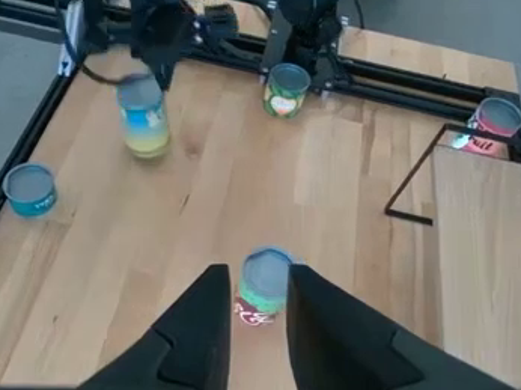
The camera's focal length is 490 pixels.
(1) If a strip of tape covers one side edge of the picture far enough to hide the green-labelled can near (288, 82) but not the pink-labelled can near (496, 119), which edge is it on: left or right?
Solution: Left.
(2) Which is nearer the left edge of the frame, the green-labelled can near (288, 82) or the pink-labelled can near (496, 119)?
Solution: The green-labelled can.
